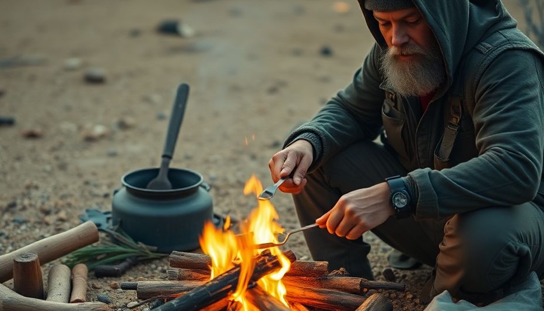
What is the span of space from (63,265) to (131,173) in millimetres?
780

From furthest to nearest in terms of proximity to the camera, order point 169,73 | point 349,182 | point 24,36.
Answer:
point 24,36
point 169,73
point 349,182

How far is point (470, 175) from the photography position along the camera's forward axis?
9.19 ft

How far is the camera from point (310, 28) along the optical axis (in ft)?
35.2

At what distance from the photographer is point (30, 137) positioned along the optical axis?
6.38 m

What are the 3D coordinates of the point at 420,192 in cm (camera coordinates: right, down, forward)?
(60, 15, 281)

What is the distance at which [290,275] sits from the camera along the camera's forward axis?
3.34m

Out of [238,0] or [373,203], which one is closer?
[373,203]

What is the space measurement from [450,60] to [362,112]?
0.72 meters

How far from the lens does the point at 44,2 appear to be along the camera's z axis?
479 inches

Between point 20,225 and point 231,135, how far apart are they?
2.47 metres

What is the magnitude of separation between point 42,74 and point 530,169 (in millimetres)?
6789

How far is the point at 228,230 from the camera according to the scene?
13.9 feet

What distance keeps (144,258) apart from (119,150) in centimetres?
229

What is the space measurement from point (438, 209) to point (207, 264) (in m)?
1.17

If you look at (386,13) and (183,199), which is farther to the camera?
(183,199)

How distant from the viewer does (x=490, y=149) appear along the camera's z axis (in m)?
2.83

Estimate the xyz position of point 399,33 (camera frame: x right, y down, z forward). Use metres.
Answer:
(0.57, -0.55, 3.14)

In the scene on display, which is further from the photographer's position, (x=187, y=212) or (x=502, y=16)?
(x=187, y=212)

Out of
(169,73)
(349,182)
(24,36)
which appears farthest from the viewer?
(24,36)

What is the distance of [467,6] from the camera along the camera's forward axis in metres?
3.15

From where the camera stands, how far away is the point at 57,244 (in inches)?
145

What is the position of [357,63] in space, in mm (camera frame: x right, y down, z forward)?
(1097, -1174, 8905)
